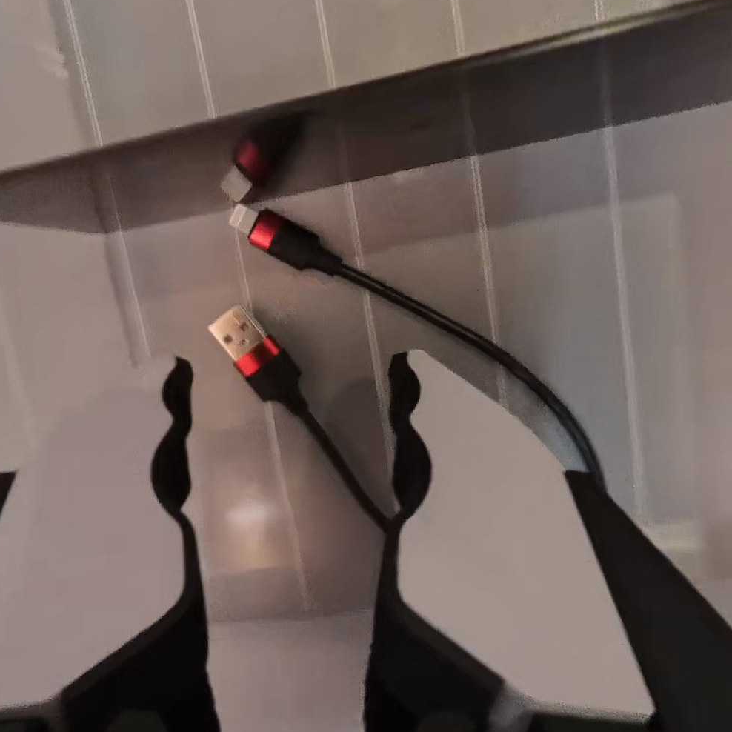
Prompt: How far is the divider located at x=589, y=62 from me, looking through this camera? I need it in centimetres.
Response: approximately 10.7 cm

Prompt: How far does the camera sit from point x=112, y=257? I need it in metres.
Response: approximately 0.174 m

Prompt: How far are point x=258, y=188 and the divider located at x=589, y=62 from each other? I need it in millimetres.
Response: approximately 79 mm

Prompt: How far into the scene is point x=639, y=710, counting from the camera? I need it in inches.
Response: approximately 2.5 in

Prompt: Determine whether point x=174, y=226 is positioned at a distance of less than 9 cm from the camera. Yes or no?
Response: no

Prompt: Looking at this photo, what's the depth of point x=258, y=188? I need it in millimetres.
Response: approximately 152 mm

